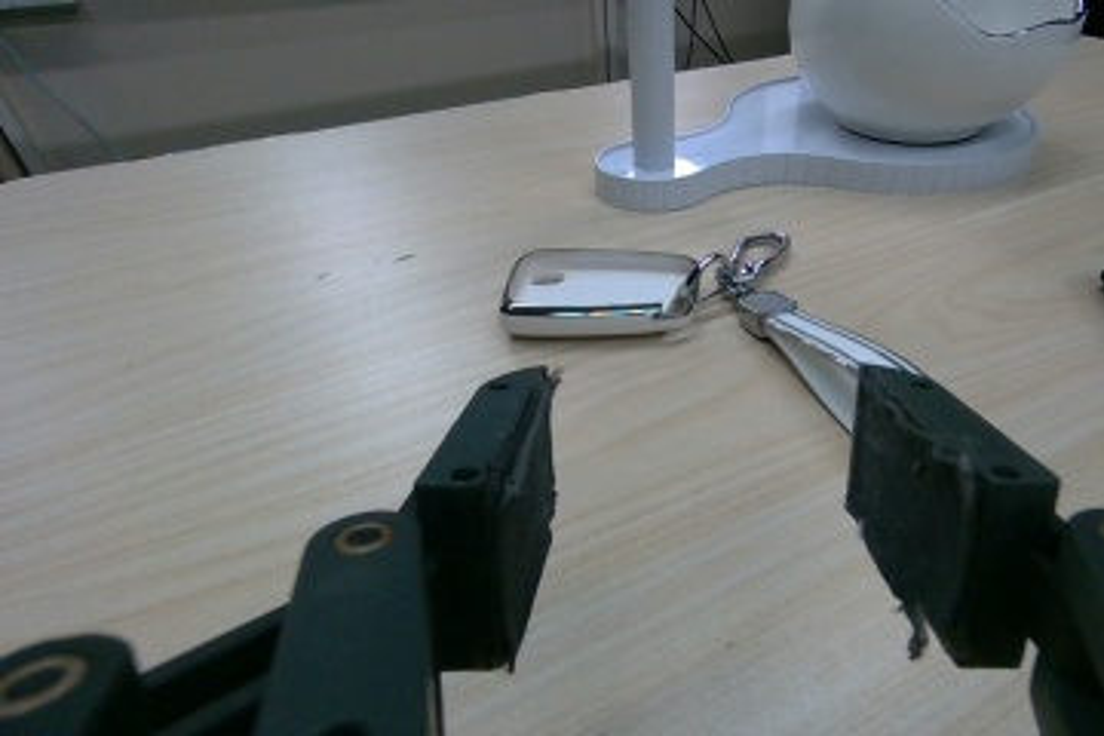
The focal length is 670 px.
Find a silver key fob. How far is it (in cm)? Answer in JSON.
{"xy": [581, 292], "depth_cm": 22.6}
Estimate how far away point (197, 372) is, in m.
0.220
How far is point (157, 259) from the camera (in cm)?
28.7
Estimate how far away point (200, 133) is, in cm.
131.9
